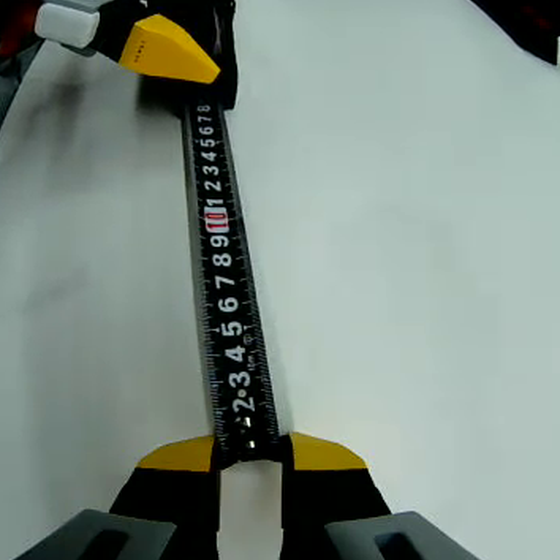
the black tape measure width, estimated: 0.021m
